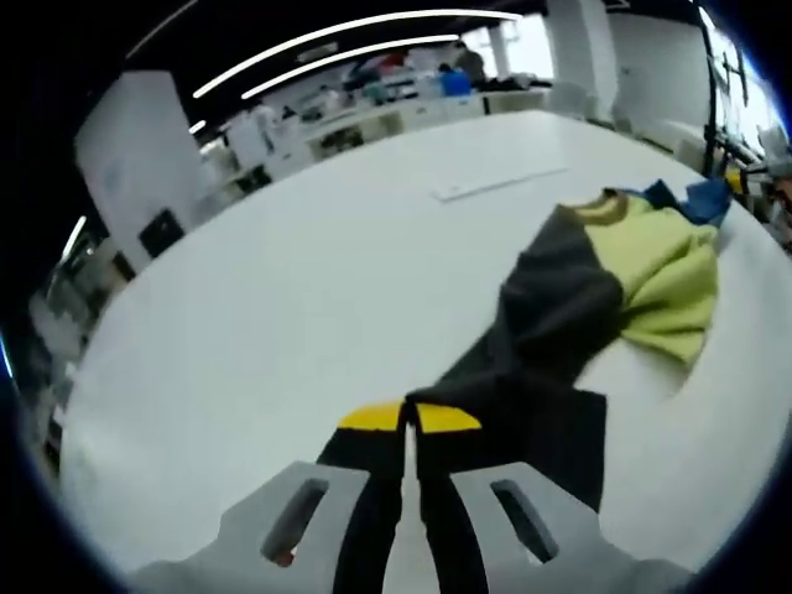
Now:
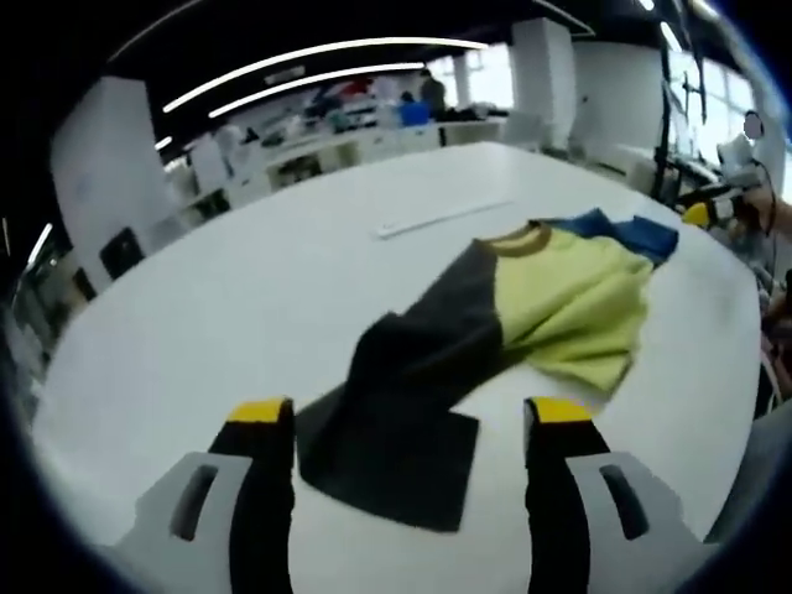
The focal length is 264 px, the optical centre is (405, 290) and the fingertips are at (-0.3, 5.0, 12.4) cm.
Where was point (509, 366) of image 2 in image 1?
[611, 338]
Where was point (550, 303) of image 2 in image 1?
[643, 274]
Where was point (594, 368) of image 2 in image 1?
[679, 342]
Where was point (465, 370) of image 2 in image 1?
[580, 342]
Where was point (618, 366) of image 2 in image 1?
[699, 341]
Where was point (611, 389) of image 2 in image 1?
[692, 363]
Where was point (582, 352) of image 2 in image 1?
[668, 324]
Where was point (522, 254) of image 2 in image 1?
[608, 222]
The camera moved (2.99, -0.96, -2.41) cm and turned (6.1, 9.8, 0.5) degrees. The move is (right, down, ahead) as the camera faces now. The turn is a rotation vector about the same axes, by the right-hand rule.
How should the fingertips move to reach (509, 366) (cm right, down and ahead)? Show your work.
In image 1: (611, 338)
Lens distortion: too large to triangulate
Depth ~ 20.2 cm
Right of the camera ~ 8.7 cm
Down from the camera ~ 6.4 cm
From the fingertips = (right, down, depth) - fingertips = (8.7, 6.4, 20.2) - (-0.3, 5.0, 12.4) = (9.0, 1.4, 7.8) cm
Between the fingers? no
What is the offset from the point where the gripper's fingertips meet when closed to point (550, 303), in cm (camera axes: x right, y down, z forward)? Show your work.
In image 1: (643, 274)
Lens distortion: too large to triangulate
Depth ~ 19.2 cm
Right of the camera ~ 11.8 cm
Down from the camera ~ 1.1 cm
From the fingertips = (right, down, depth) - fingertips = (11.8, 1.1, 19.2) - (-0.3, 5.0, 12.4) = (12.1, -3.9, 6.8) cm
Between the fingers? no
